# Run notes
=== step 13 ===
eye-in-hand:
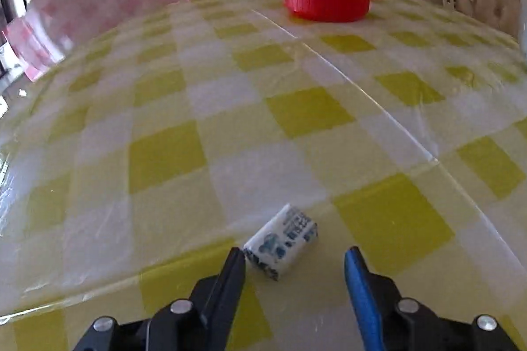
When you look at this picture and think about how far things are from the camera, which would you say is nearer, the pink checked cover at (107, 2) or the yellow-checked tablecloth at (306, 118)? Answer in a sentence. Between the pink checked cover at (107, 2) and the yellow-checked tablecloth at (306, 118), the one that comes first in depth is the yellow-checked tablecloth.
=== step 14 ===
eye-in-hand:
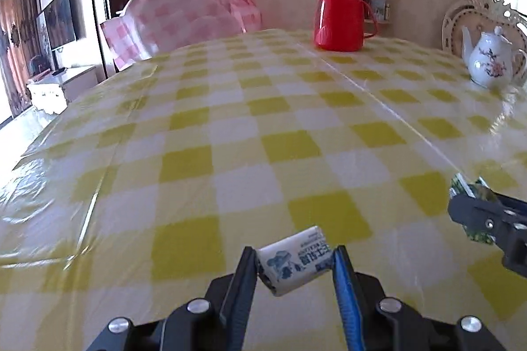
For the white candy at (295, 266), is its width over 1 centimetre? yep
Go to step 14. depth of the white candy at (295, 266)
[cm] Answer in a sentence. The white candy at (295, 266) lies at roughly 11.6 centimetres from the camera.
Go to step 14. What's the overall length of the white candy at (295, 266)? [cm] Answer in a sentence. Measured along its longest side, the white candy at (295, 266) is about 3.4 centimetres.
